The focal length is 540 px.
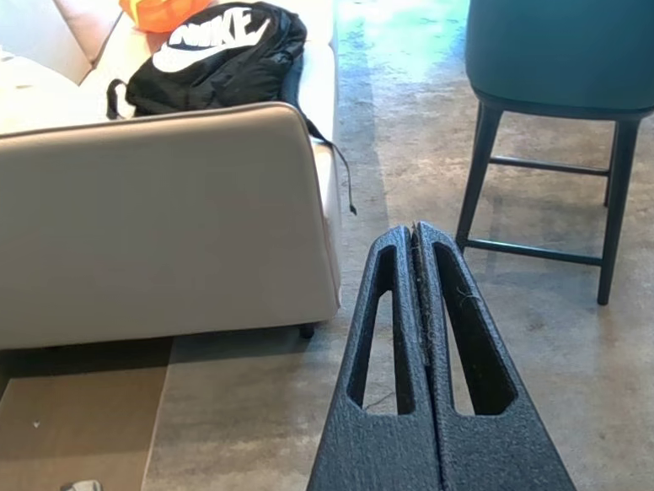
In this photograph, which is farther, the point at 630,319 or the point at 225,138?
the point at 630,319

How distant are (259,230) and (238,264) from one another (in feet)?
0.330

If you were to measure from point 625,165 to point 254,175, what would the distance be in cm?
73.7

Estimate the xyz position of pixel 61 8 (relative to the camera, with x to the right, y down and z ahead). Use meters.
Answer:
(-0.666, -0.597, 1.443)

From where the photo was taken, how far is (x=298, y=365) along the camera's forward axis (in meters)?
1.269

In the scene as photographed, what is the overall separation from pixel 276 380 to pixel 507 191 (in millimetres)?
871

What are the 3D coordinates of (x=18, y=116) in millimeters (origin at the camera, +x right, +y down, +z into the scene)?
(-555, -231, 1032)

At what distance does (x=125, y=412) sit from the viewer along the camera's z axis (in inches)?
49.53

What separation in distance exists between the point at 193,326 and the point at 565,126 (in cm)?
134.6

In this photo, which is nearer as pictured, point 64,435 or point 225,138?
point 225,138

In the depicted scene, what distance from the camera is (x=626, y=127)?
39.65 inches

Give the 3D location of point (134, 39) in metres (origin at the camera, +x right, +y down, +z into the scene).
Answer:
(-0.546, -0.586, 1.614)

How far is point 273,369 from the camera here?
127.2 centimetres

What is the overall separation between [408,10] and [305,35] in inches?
51.25

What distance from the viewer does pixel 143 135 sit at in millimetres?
838

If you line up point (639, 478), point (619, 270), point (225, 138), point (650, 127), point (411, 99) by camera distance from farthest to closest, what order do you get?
point (411, 99) → point (650, 127) → point (619, 270) → point (639, 478) → point (225, 138)

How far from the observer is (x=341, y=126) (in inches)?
75.34

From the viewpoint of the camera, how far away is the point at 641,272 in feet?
4.324

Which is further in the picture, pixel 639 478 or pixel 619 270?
pixel 619 270

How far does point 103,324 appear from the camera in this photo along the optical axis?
117.7cm

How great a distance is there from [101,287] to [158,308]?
0.384 ft

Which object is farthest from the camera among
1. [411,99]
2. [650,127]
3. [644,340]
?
[411,99]

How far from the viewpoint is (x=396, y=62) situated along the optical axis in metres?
2.162
